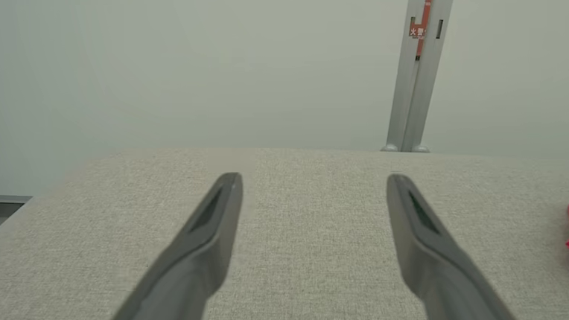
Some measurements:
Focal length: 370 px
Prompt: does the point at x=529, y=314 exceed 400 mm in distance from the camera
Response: Nope

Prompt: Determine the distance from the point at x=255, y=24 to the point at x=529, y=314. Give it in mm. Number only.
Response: 607

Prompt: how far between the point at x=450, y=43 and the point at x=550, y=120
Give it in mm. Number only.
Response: 289

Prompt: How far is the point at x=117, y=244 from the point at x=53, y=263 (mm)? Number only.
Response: 48

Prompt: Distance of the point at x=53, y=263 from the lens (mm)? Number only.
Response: 288

